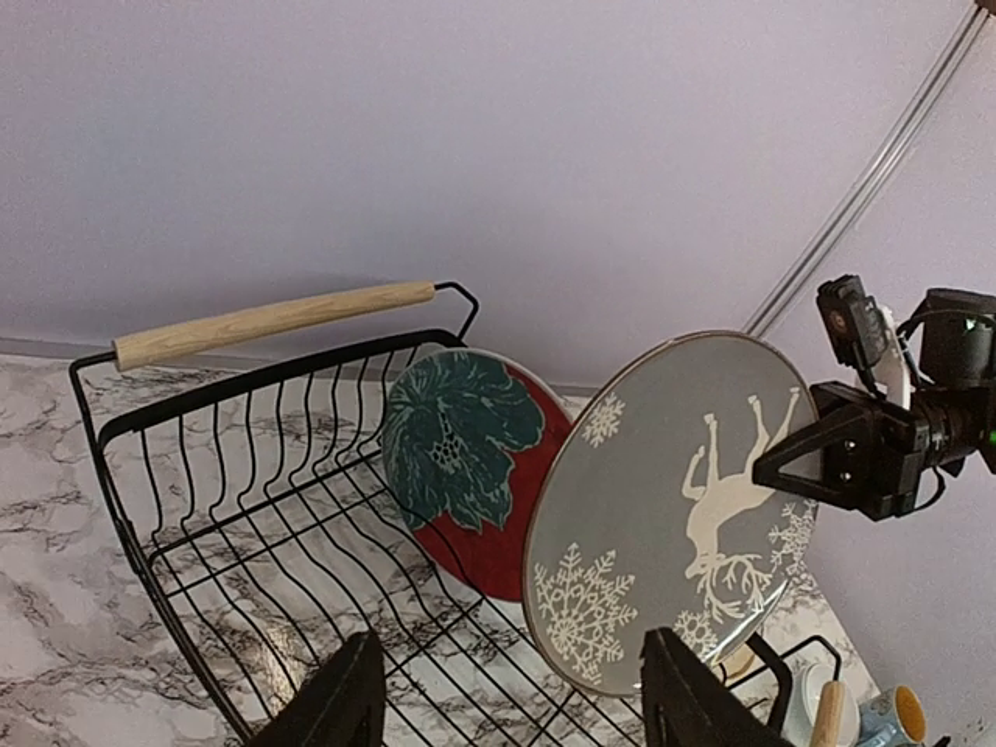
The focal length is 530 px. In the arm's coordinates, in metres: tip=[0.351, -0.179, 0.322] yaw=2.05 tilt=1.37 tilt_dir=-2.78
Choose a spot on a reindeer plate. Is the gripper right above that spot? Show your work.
Reindeer plate: at (655, 533)
Spot straight below the gripper: below the image
Error right in the image: about 0.128 m
Error up in the image: about 0.122 m
Image right, in the arm's axes = (cos(yaw), sin(yaw)) = (cos(2.05), sin(2.05)) = (-0.461, 0.887)
Image up, in the arm's axes = (-sin(yaw), cos(yaw)) = (-0.887, -0.461)
Move = error right * image right + error up * image up = 0.128 * (-0.461, 0.887) + 0.122 * (-0.887, -0.461) = (-0.167, 0.057) m
Goal = tip + move = (0.351, -0.179) + (-0.167, 0.057) = (0.184, -0.122) m
Distance to move = sqrt((-0.167)^2 + 0.057^2) = 0.176 m
Lined up (within 0.02 m)? 0.176 >= 0.02, so no
